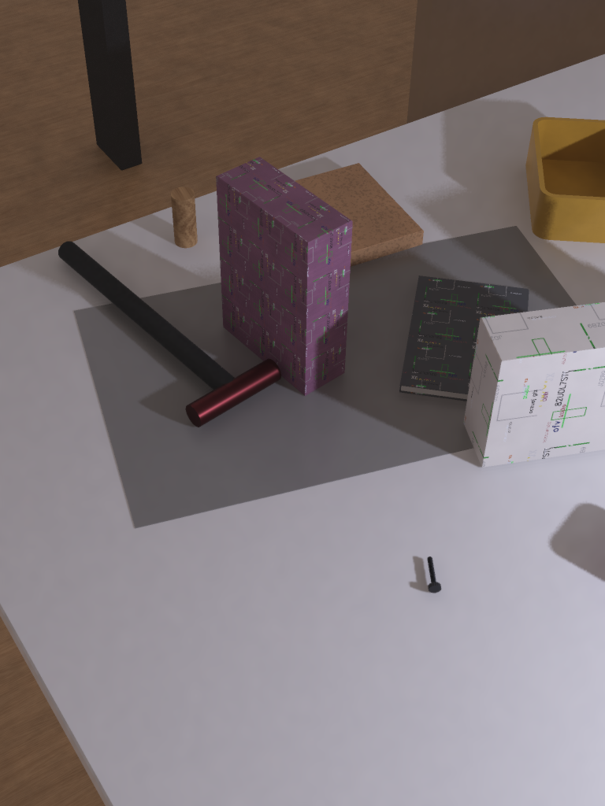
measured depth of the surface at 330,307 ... 1.19 metres
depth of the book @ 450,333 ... 1.31 metres
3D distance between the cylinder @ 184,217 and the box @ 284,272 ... 0.29 metres
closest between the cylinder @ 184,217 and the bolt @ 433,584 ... the bolt
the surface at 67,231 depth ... 2.60 metres
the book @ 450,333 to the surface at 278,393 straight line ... 0.21 metres
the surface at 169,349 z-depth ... 1.28 metres
